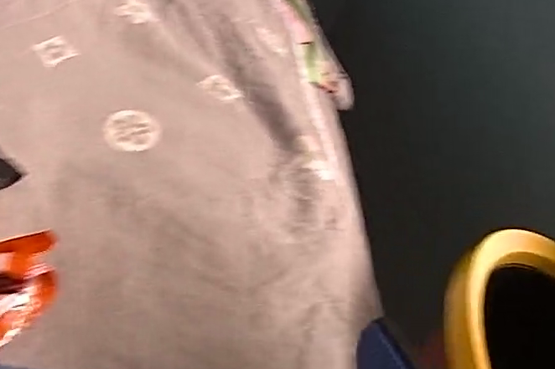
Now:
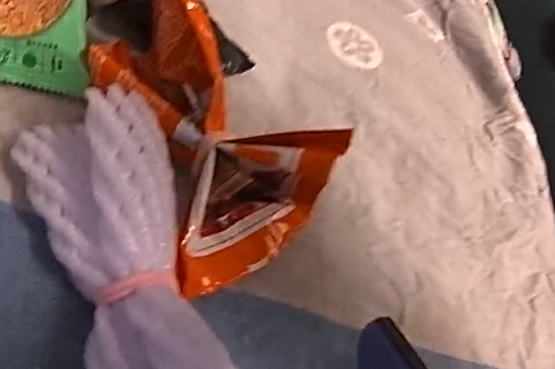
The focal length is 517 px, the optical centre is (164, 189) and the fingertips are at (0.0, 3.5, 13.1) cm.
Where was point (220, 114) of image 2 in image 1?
out of view
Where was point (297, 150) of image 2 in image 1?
[8, 254]
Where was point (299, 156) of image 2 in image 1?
[10, 258]
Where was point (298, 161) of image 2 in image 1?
[10, 262]
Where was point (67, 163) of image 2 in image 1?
out of view
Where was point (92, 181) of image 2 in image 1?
out of view
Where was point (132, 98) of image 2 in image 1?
out of view
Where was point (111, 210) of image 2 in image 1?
out of view
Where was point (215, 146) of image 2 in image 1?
out of view
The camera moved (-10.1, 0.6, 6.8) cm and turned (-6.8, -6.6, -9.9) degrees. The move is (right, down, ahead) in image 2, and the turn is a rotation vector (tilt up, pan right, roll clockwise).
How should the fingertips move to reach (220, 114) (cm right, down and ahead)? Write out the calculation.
Same point in image 1: out of view, so can't triangulate
Depth by eye ≈ 19.8 cm
Right of the camera = (x - centre x) × depth / focal length = (220 - 164) × 19.8 / 517 = 2.1 cm
Down from the camera = (y - centre y) × depth / focal length = (114 - 189) × 19.8 / 517 = -2.9 cm
From the fingertips = (right, down, depth) - fingertips = (2.1, -2.9, 19.8) - (0.0, 3.5, 13.1) = (2.1, -6.4, 6.7) cm
Is that point where the fingertips would close? no
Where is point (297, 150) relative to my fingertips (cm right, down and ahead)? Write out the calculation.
Same point in image 1: (8, 254)
Lens distortion: small
Without the rotation = (8, 254) rotated by (6.8, 6.6, 9.9) degrees = (68, 170)
Parallax in x = 68 - 297 = -229 px
Pixels from centre = 68 - 164 = -96 px
Depth = (focal length × move right - pixels from centre × move ahead) / parallax = (517 × (-10.1) - (-96) × 6.8) / (-229) = (-5221.7 - (-652.8)) / (-229) = -4568.9 / (-229) = 20.0 cm
Right of the camera ≈ 5.3 cm
Down from the camera ≈ -1.6 cm
From the fingertips = (right, down, depth) - fingertips = (5.3, -1.6, 20.0) - (0.0, 3.5, 13.1) = (5.3, -5.1, 6.9) cm
Is that point where the fingertips would close? no
